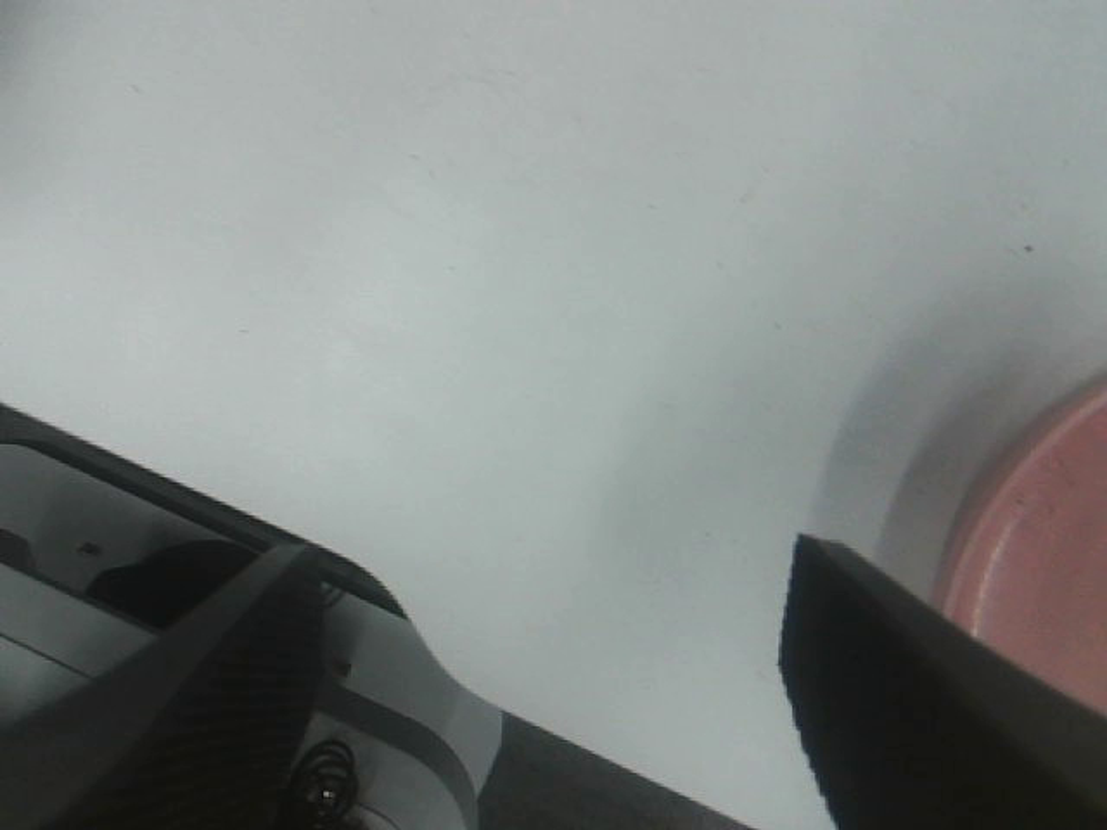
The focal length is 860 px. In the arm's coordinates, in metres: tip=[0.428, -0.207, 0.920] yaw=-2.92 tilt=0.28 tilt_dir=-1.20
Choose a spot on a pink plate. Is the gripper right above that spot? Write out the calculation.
Pink plate: at (1038, 536)
Where the gripper would land: (563, 429)
Error right in the image ≈ 0.149 m
Error up in the image ≈ -0.030 m
Image right, in the arm's axes = (cos(yaw), sin(yaw)) = (cos(-2.92), sin(-2.92)) = (-0.976, -0.220)
Image up, in the arm's axes = (-sin(yaw), cos(yaw)) = (0.220, -0.976)
Move = error right · image right + error up · image up = 0.149 · (-0.976, -0.220) + (-0.030) · (0.220, -0.976) = (-0.152, -0.003) m
Goal = tip + move = (0.428, -0.207) + (-0.152, -0.003) = (0.276, -0.210) m
Distance to move = √((-0.152)² + (-0.003)²) = 0.152 m
Lined up (within 0.02 m)? 0.152 ≥ 0.02, so no
